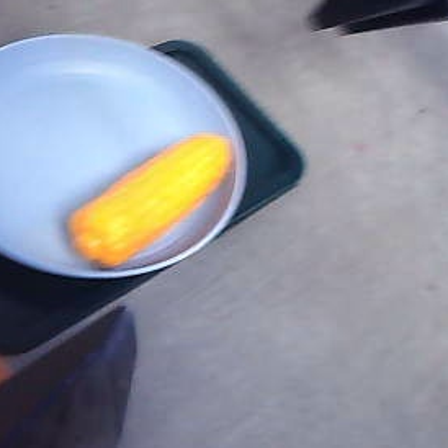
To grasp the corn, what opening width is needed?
5 centimetres.

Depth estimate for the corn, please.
50 centimetres.

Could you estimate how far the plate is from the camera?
54 centimetres.

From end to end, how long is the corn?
14 centimetres.

